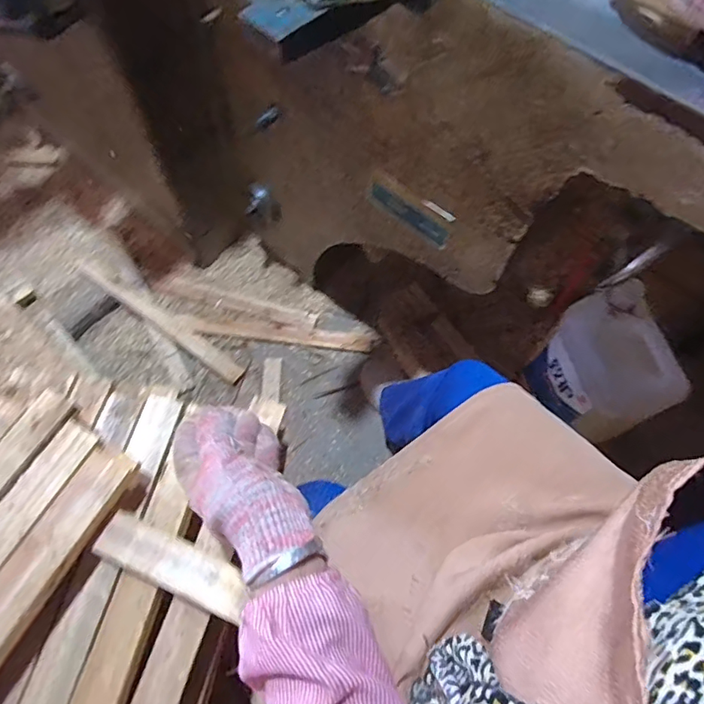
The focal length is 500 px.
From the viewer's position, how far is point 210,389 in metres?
1.13

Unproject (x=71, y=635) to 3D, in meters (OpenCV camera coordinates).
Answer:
(-0.267, 0.270, 0.478)

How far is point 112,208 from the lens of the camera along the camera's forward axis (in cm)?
128.7

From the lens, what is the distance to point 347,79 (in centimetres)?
66.2

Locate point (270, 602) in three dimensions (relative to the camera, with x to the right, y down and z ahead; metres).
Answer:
(-0.055, 0.168, 0.337)

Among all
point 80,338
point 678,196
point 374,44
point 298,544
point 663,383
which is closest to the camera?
point 298,544

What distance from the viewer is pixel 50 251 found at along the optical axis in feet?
4.04

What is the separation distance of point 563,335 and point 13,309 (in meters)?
1.02

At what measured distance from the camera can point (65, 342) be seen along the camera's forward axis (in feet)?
3.15

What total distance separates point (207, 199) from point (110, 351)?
16.44 inches

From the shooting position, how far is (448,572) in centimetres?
55.2

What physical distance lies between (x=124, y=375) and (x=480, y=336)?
0.83m

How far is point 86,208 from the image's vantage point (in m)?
1.29

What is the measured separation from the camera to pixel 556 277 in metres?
1.26

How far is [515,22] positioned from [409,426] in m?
0.61

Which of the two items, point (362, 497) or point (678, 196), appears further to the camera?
point (362, 497)

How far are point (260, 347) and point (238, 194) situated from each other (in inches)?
13.61

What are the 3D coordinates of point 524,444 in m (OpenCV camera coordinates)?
(0.216, 0.116, 0.629)

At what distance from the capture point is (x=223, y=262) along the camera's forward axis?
4.159 feet

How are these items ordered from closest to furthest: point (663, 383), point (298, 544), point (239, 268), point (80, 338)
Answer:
1. point (298, 544)
2. point (663, 383)
3. point (80, 338)
4. point (239, 268)

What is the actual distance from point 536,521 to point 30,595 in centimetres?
49.8

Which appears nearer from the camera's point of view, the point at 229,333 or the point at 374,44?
the point at 374,44

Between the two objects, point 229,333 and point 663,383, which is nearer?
point 663,383
